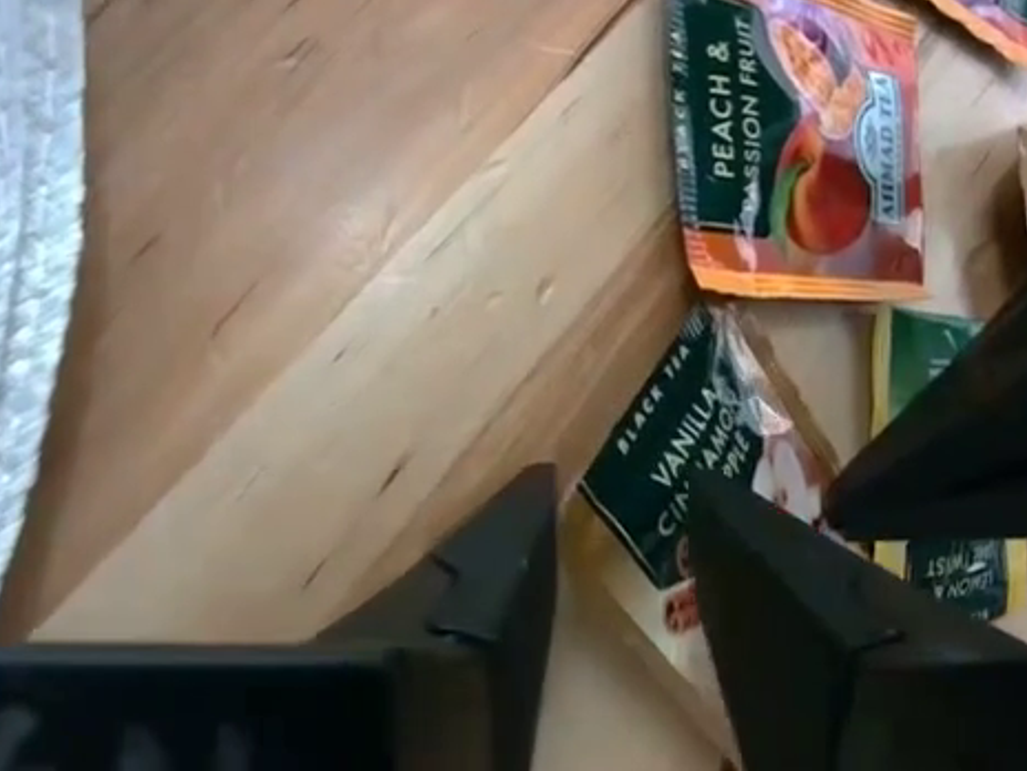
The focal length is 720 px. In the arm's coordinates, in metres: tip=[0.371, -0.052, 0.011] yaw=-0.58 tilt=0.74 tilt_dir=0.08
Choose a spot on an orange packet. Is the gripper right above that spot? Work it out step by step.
Orange packet: pixel (793, 69)
Spot straight below the gripper: (618, 501)
Error right in the picture ≈ 0.036 m
Error up in the picture ≈ 0.078 m
Picture right, in the arm's axes = (cos(yaw), sin(yaw)) = (cos(-0.58), sin(-0.58)) = (0.836, -0.548)
Picture up, in the arm's axes = (-sin(yaw), cos(yaw)) = (0.548, 0.836)
Move = error right × picture right + error up × picture up = 0.036 × (0.836, -0.548) + 0.078 × (0.548, 0.836) = (0.073, 0.045) m
New position = tip + move = (0.371, -0.052) + (0.073, 0.045) = (0.444, -0.007) m
Length of the move = √(0.073² + 0.045²) = 0.086 m
Lined up (within 0.02 m)? 0.086 ≥ 0.02, so no
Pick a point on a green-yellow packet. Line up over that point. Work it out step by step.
Green-yellow packet: pixel (970, 572)
Spot straight below the gripper: (618, 501)
Error right in the picture ≈ 0.105 m
Error up in the picture ≈ -0.023 m
Picture right, in the arm's axes = (cos(yaw), sin(yaw)) = (cos(-0.58), sin(-0.58)) = (0.836, -0.548)
Picture up, in the arm's axes = (-sin(yaw), cos(yaw)) = (0.548, 0.836)
Move = error right × picture right + error up × picture up = 0.105 × (0.836, -0.548) + (-0.023) × (0.548, 0.836) = (0.075, -0.077) m
New position = tip + move = (0.371, -0.052) + (0.075, -0.077) = (0.446, -0.129) m
Length of the move = √(0.075² + (-0.077)²) = 0.107 m
Lined up before the move (within 0.02 m)? 0.107 ≥ 0.02, so no
